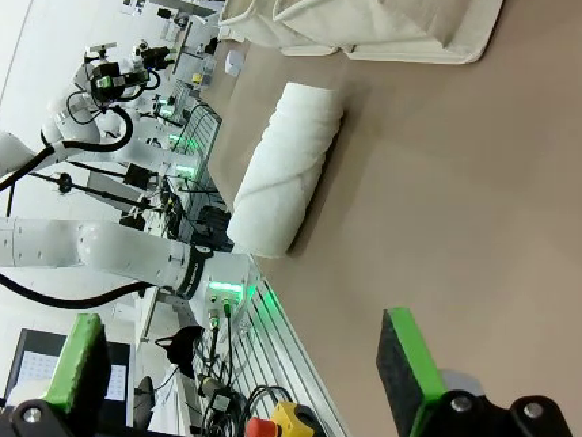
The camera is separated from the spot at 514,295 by 28.9 centimeters.
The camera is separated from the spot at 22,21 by 400.5 centimeters.
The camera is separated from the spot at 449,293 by 34.6 centimeters.
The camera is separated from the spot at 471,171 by 35.9 centimeters.
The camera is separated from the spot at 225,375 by 109.2 centimeters.
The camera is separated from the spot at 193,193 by 208.5 centimeters.
